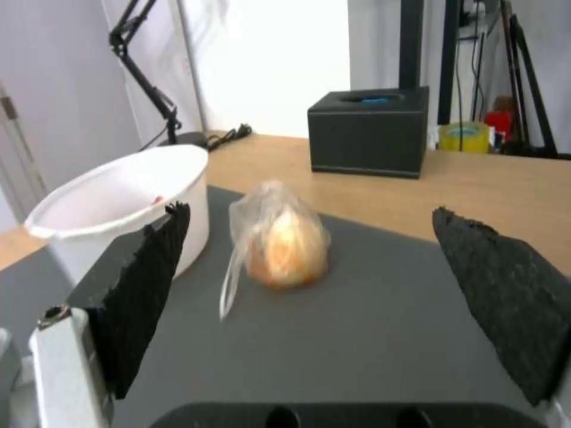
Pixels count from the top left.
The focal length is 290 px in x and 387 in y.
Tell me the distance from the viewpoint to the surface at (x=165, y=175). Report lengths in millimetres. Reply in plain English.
Looking through the camera, the surface at (x=165, y=175) is about 491 mm away.
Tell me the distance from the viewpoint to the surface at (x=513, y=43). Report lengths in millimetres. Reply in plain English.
Looking through the camera, the surface at (x=513, y=43) is about 1960 mm away.
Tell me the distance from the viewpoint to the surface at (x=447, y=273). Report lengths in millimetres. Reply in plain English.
Looking through the camera, the surface at (x=447, y=273) is about 315 mm away.
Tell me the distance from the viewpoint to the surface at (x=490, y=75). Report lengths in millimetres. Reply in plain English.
Looking through the camera, the surface at (x=490, y=75) is about 2275 mm away.
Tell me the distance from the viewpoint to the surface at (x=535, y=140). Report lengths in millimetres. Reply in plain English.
Looking through the camera, the surface at (x=535, y=140) is about 2201 mm away.
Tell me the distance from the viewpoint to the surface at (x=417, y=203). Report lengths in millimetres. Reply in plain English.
Looking through the camera, the surface at (x=417, y=203) is about 430 mm away.
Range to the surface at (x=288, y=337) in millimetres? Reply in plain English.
In camera coordinates, the surface at (x=288, y=337) has a depth of 287 mm.
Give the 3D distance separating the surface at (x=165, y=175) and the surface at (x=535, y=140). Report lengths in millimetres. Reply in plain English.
In the real scene, the surface at (x=165, y=175) and the surface at (x=535, y=140) are separated by 2742 mm, point to point.
